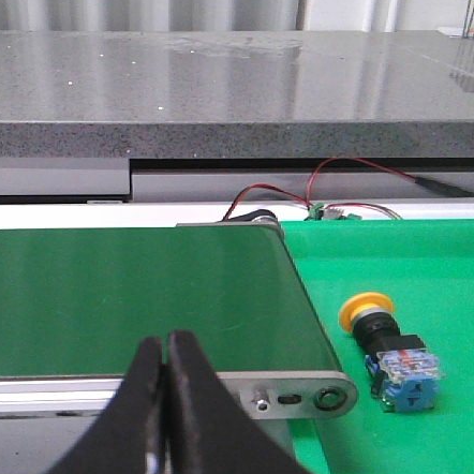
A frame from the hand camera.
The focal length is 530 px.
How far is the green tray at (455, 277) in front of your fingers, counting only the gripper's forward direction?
12.4 inches more.
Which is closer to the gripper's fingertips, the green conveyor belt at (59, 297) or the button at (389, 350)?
The green conveyor belt is closer.
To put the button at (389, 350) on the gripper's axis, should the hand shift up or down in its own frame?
In the gripper frame, pointing straight at the button at (389, 350) requires the gripper to move down.
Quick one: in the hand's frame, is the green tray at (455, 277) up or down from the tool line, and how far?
The up/down move of the end effector in its own frame that lines it up with the green tray at (455, 277) is 4.9 inches down.
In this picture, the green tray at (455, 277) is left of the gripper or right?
right
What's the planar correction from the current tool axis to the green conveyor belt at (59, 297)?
Move 2.6 inches to the left and 3.0 inches down.
